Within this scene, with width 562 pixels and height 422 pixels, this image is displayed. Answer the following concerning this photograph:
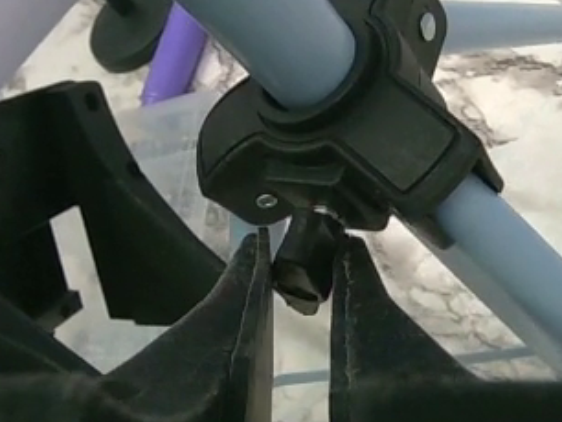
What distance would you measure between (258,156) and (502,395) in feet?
0.340

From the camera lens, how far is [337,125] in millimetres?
124

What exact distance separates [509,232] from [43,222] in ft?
0.674

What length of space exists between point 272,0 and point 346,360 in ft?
0.176

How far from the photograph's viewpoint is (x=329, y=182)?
4.95 inches

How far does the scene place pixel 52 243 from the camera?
303mm

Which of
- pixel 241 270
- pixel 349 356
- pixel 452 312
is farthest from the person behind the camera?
pixel 452 312

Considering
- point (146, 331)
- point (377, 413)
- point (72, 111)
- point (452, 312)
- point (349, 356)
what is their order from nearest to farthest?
point (377, 413) < point (349, 356) < point (72, 111) < point (452, 312) < point (146, 331)

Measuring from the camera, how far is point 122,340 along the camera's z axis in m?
0.458

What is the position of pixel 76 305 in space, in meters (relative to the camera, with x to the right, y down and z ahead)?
(-0.084, 0.039, 0.309)

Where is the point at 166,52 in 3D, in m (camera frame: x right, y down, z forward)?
(-0.091, -0.127, 0.575)

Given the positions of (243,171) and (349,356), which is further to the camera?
(243,171)

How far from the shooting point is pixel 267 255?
13.3cm

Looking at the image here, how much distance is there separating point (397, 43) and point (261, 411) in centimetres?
6.7

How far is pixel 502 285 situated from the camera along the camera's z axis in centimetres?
12.8

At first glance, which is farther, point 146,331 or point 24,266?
point 146,331

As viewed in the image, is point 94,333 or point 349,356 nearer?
point 349,356

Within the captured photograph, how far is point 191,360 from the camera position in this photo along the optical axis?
3.45 inches

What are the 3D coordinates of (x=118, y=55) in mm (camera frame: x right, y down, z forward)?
(-143, -138, 644)

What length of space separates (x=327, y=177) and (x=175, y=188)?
0.375 m

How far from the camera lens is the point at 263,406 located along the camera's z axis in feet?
0.327

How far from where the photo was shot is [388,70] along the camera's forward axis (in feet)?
0.408
